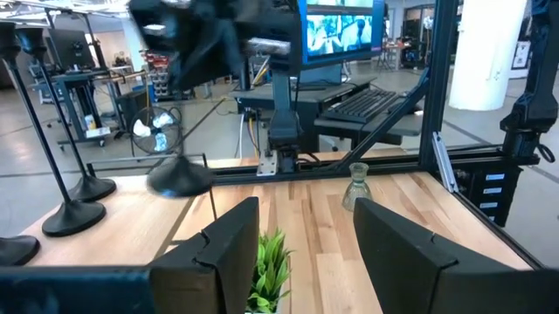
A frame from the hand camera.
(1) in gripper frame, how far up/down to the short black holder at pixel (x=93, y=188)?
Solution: Down: 12.7 cm.
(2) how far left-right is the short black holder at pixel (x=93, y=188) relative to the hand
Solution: Left: 28.9 cm.
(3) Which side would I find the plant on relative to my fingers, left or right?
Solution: Left.
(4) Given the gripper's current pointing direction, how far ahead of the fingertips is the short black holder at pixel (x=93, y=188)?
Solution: 27.7 cm.
